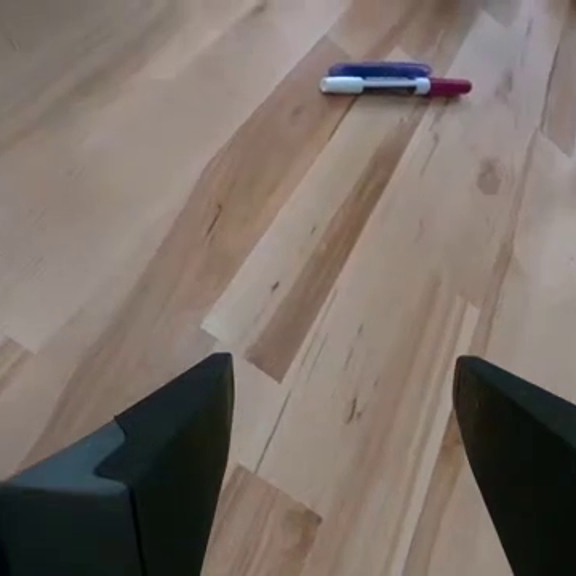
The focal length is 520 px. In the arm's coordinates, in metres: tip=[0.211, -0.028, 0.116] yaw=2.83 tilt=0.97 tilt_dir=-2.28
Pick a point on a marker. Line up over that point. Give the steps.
Marker: at (336, 85)
Where the gripper would land: (182, 475)
Offset right in the picture ≈ 0.063 m
Offset up in the picture ≈ 0.238 m
Picture right, in the arm's axes = (cos(yaw), sin(yaw)) = (cos(2.83), sin(2.83)) = (-0.952, 0.307)
Picture up, in the arm's axes = (-sin(yaw), cos(yaw)) = (-0.307, -0.952)
Move = offset right × picture right + offset up × picture up = 0.063 × (-0.952, 0.307) + 0.238 × (-0.307, -0.952) = (-0.133, -0.207) m
Goal = tip + move = (0.211, -0.028) + (-0.133, -0.207) = (0.078, -0.235) m
Length of the move = √((-0.133)² + (-0.207)²) = 0.246 m
Already lined up (within 0.02 m)? 0.246 ≥ 0.02, so no
